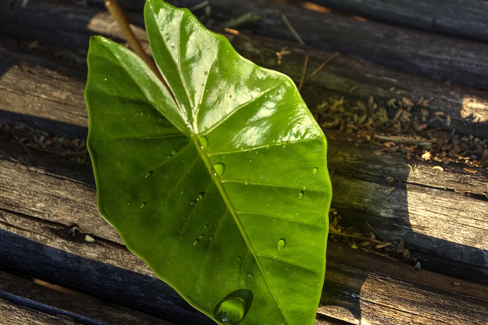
How long is the water droplet on leaf @ column 234, row 307?
Approximately 18 mm.
The green leaf @ column 212, row 178 from the water droplet on leaf @ column 234, row 307, distance?
Approximately 58 mm.
Can you tell how far the green leaf @ column 212, row 178 is from the camera?
Approximately 248 mm.
